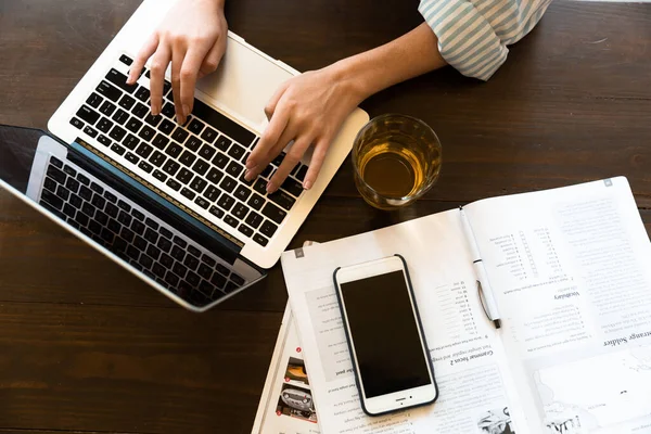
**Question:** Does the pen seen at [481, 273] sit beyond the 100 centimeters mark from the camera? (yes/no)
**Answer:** No.

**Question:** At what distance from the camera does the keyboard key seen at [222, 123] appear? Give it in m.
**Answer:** 0.894 meters.

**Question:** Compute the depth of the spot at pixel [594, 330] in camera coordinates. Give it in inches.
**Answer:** 33.8 inches.

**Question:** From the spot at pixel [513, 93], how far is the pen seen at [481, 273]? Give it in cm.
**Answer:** 22.4 centimeters.

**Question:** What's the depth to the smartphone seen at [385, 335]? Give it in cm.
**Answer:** 84.2 centimeters.

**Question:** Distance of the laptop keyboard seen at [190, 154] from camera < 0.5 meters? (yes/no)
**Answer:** No.

